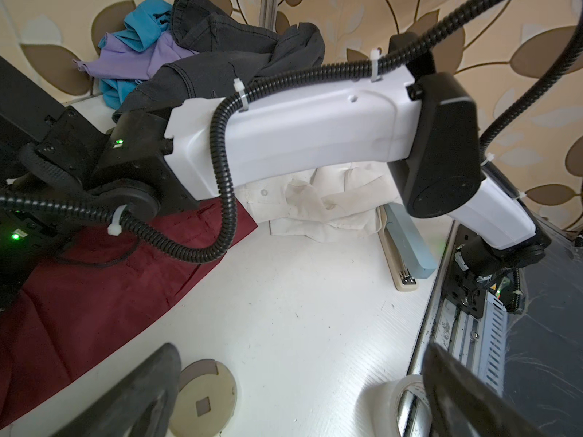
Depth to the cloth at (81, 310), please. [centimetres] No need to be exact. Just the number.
27

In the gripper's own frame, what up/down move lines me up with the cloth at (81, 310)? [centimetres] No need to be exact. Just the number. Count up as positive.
-12

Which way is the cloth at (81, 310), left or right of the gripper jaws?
left

